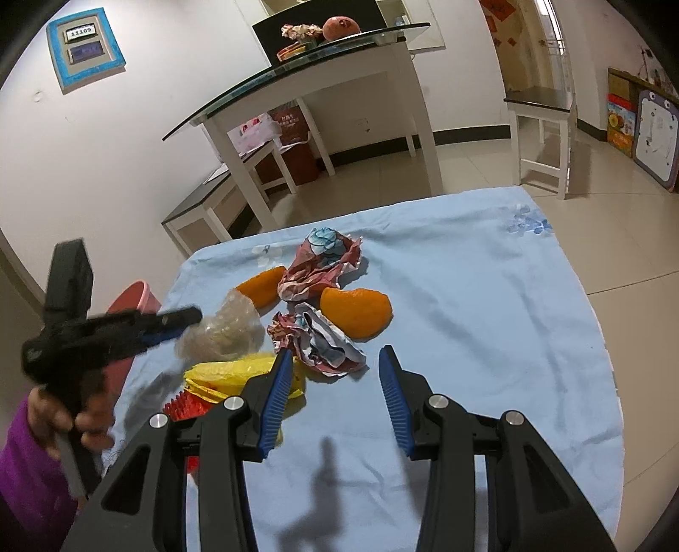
low bench in view: yes
can see the blue tablecloth: yes
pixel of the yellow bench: yellow bench not found
the yellow wrapper at (x=229, y=374) depth from viewpoint (centimeters): 17.0
